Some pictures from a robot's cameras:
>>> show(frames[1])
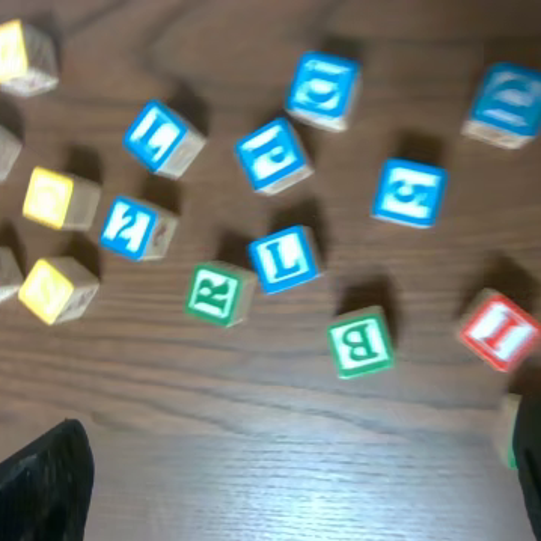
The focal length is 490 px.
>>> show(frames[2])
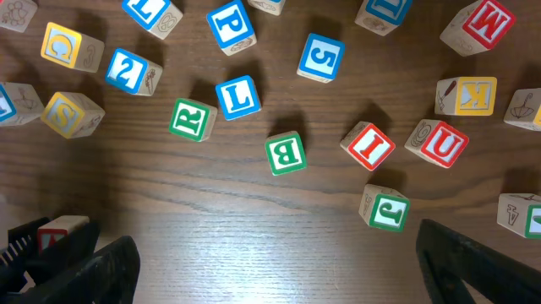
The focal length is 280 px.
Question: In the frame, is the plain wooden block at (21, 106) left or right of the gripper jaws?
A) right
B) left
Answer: B) left

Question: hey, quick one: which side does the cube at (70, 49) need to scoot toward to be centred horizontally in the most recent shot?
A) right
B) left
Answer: A) right

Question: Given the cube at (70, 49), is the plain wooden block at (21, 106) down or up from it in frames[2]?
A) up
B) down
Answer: B) down

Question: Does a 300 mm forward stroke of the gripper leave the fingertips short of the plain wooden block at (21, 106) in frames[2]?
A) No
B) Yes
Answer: A) No

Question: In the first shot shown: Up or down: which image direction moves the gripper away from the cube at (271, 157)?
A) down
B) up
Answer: A) down

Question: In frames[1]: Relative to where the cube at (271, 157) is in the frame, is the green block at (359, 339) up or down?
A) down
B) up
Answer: A) down

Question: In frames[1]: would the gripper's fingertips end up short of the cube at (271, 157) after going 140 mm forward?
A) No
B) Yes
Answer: B) Yes

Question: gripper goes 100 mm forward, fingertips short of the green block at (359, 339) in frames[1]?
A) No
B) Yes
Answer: B) Yes

